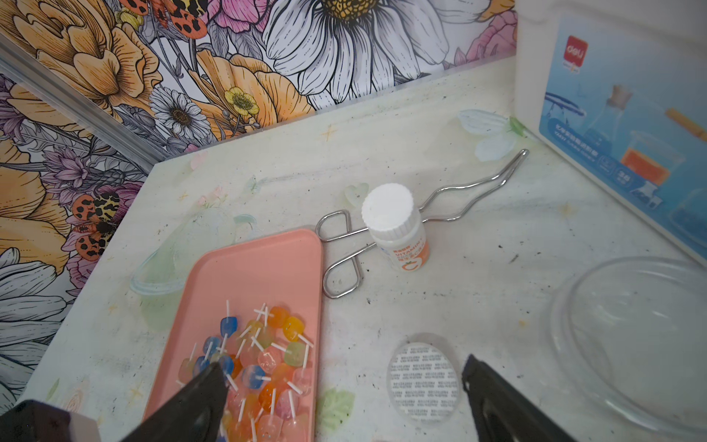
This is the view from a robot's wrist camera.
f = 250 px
Question: For the white bottle at pixel (x=394, y=225), give the up-or-down offset from the gripper's boresight in the wrist image. [cm] Just the number. Use signs: + is up.
Answer: 1.0

Question: The gripper must shift which way to line up with the white bottle at pixel (x=394, y=225), left or right?
Answer: right

Question: Along the approach axis, how far is the white bottle at pixel (x=394, y=225) ahead of the jaws in cm? Just the number.
Answer: 10.2

